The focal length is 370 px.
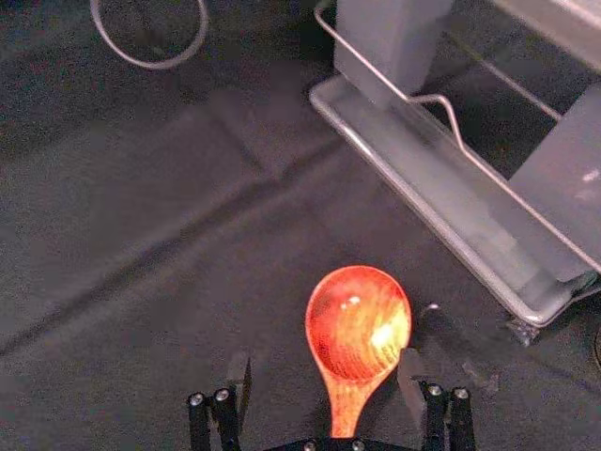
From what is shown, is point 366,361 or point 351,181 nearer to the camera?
point 366,361

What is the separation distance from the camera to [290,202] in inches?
10.98

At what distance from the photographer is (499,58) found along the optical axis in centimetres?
34.3

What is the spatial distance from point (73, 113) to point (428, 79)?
317mm

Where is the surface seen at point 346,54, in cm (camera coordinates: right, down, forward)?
(3.3, -11.9, 25.6)

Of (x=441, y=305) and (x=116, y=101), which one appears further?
(x=116, y=101)

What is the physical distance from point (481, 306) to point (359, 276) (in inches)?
3.49

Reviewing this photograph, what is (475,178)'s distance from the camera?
274mm

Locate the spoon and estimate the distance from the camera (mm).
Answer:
(352, 324), 226 mm

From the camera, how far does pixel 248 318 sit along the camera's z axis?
0.241 meters

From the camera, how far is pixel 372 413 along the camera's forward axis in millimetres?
215

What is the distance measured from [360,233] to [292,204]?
0.180 feet

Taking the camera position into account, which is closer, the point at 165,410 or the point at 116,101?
the point at 165,410

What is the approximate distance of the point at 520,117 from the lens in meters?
0.314

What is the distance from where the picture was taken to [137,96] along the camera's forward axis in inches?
12.83

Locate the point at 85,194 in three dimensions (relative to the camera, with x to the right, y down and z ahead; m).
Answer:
(-0.165, -0.024, 0.283)

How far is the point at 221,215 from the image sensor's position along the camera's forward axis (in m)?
0.275

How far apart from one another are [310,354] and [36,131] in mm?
290
